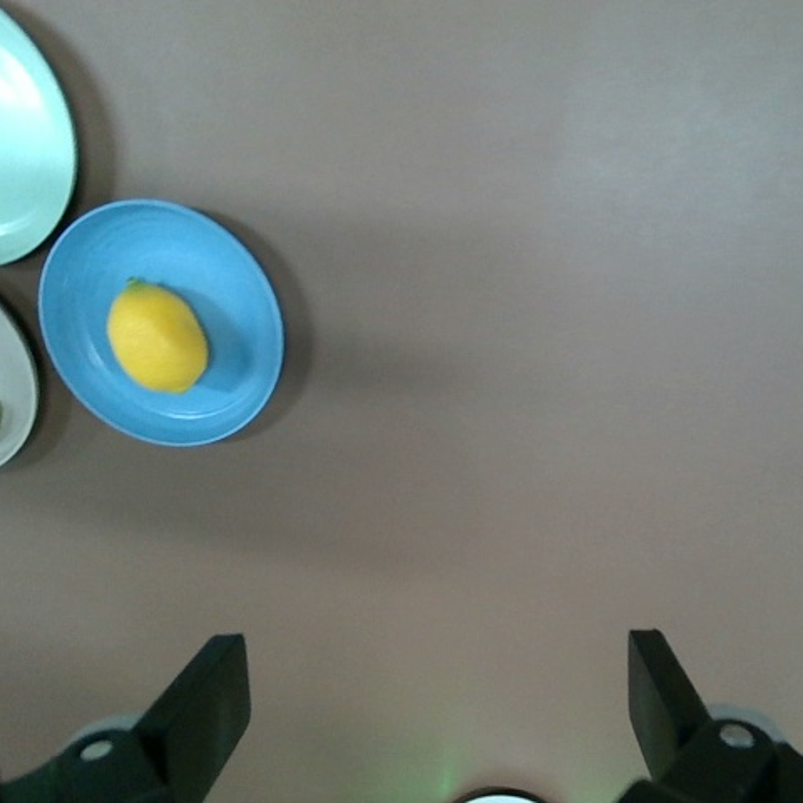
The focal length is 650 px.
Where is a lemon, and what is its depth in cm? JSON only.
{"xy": [158, 335], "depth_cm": 47.6}
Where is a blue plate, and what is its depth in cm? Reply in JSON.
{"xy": [228, 261], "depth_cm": 50.4}
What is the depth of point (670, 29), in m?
0.441
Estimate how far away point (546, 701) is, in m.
0.626
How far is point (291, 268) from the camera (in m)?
0.516
